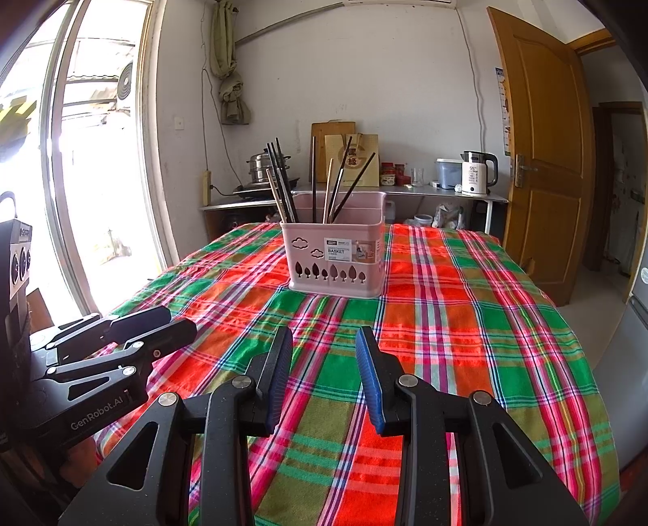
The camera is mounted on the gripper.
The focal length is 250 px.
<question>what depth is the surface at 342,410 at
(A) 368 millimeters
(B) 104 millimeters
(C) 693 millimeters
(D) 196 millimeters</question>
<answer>D</answer>
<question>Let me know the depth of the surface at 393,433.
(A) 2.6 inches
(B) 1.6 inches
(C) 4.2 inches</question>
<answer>A</answer>
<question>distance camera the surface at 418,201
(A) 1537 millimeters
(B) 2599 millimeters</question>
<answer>A</answer>
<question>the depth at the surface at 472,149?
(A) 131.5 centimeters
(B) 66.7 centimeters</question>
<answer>A</answer>
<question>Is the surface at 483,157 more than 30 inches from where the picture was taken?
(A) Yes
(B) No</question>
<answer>A</answer>
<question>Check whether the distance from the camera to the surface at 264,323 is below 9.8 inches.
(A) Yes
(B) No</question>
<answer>B</answer>
